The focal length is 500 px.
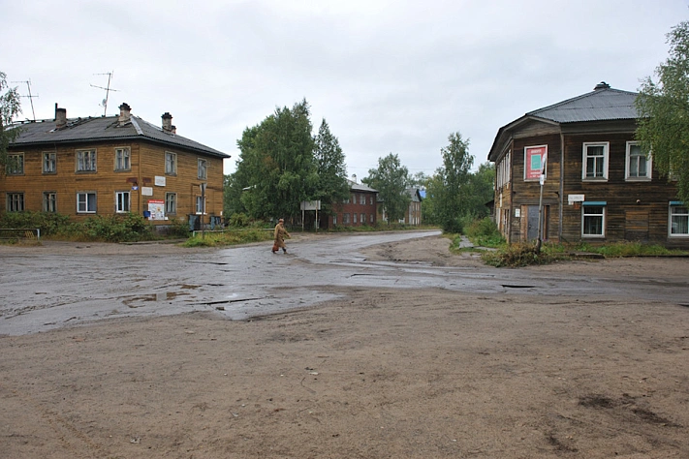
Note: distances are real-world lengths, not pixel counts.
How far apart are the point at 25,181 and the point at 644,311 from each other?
1546 inches

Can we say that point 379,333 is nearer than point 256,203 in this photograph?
Yes

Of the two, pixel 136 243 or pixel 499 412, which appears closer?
pixel 499 412

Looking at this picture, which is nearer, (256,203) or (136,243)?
(136,243)

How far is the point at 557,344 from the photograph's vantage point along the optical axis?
672 cm

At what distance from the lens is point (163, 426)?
13.3 ft

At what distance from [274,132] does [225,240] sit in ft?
84.1

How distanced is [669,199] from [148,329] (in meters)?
24.6

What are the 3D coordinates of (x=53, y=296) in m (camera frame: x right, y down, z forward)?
(-6.08, 1.41, 10.55)

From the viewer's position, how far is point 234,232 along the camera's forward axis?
1300 inches

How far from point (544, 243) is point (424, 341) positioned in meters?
19.3

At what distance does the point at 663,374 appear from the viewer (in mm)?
5492

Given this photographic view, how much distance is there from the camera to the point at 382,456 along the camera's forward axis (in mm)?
3580

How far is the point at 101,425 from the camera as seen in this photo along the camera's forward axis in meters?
4.05

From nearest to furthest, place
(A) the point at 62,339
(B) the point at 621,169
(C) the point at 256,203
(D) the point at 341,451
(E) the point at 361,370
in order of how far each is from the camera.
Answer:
1. (D) the point at 341,451
2. (E) the point at 361,370
3. (A) the point at 62,339
4. (B) the point at 621,169
5. (C) the point at 256,203

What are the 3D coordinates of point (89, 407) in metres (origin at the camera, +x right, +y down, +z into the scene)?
(-2.22, 1.55, 4.40)

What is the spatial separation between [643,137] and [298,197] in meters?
37.5

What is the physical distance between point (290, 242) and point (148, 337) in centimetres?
2684

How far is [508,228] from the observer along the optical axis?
92.1 feet

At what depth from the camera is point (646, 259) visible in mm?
21016

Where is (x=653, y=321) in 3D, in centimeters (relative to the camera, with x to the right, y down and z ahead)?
(511, 153, 833)

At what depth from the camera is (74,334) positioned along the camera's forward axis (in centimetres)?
712

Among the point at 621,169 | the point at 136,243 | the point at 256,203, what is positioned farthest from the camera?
the point at 256,203
